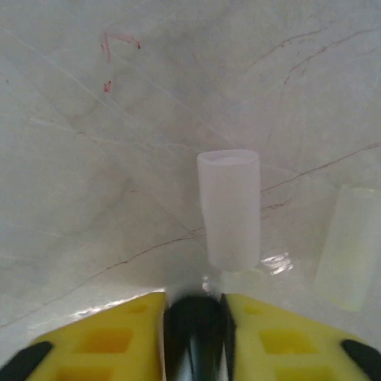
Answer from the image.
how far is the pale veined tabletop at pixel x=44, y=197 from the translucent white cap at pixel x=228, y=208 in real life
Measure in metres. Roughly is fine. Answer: 0.05 meters.
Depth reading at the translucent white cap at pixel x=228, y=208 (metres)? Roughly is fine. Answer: 0.09 meters.
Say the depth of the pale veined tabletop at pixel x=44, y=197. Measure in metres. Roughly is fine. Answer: 0.09 meters.
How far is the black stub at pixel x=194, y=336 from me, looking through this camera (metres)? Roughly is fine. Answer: 0.08 meters.
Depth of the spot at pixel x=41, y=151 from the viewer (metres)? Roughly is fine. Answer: 0.08 meters.
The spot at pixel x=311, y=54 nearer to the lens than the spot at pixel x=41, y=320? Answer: Yes.
